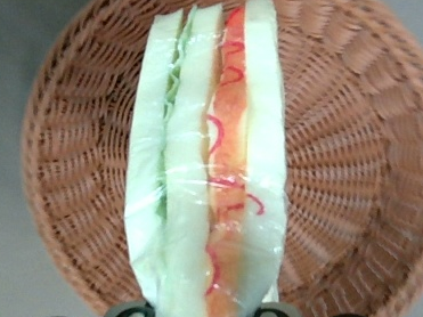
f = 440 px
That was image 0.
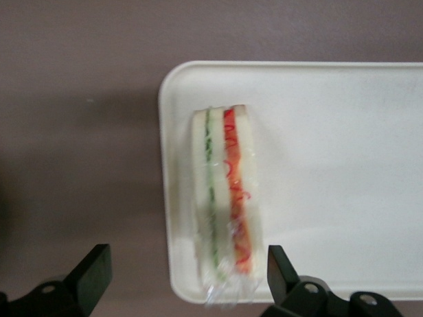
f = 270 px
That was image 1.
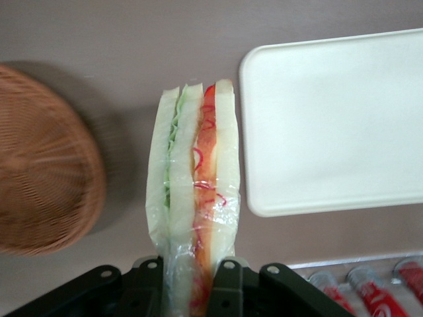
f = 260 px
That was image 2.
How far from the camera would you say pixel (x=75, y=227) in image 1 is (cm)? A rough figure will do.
approx. 29 centimeters
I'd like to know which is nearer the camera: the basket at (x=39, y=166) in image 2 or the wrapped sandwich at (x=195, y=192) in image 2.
the wrapped sandwich
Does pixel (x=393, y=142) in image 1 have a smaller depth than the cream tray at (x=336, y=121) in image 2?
yes
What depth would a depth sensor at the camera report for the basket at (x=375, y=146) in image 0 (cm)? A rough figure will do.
approx. 31 centimeters
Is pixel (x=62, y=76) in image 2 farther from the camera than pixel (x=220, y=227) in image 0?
yes
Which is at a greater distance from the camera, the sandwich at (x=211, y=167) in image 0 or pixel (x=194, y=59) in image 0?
pixel (x=194, y=59) in image 0
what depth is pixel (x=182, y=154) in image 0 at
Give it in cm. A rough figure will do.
approx. 14 centimeters
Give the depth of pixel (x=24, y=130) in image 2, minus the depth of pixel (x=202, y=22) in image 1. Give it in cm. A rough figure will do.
14 centimeters
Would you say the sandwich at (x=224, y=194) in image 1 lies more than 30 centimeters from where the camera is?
no
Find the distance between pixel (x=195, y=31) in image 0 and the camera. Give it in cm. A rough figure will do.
approx. 17 centimeters
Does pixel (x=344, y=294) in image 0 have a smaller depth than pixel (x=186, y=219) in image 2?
no
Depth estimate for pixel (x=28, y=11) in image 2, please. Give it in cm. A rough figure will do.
approx. 33 centimeters
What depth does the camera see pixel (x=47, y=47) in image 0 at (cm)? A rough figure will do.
approx. 34 centimeters
